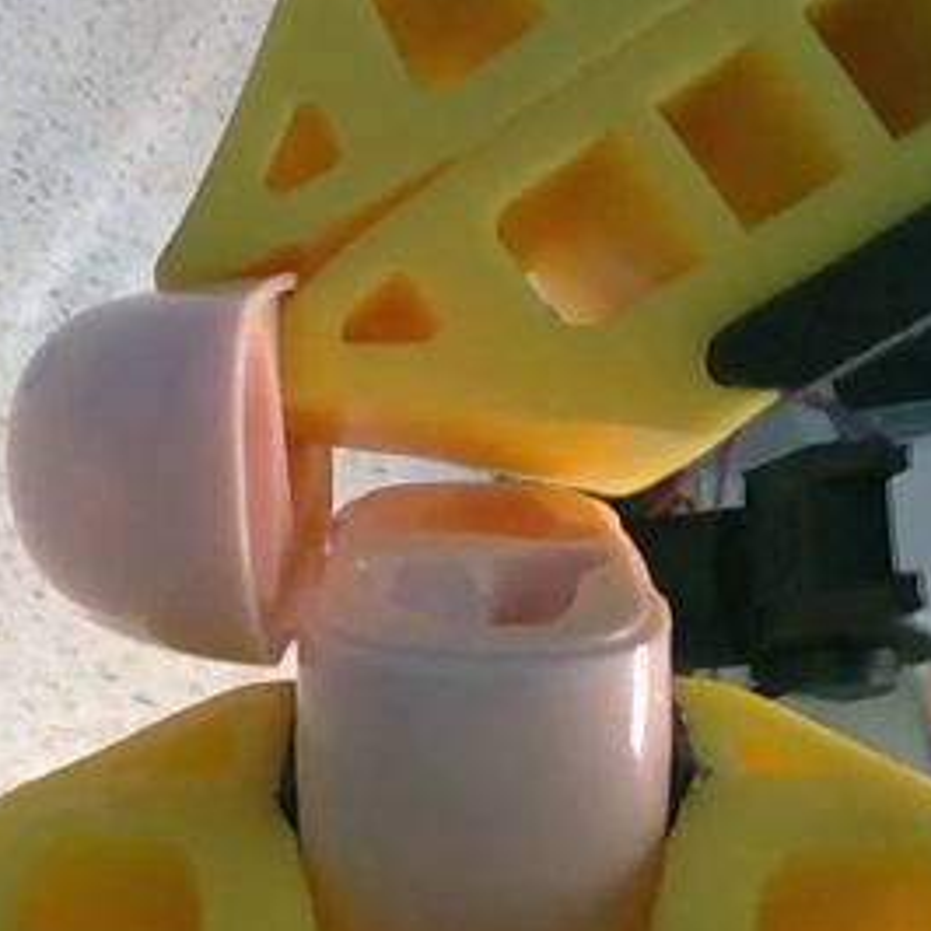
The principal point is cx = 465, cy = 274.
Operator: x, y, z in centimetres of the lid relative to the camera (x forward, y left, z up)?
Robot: (7.4, 1.7, -1.3)
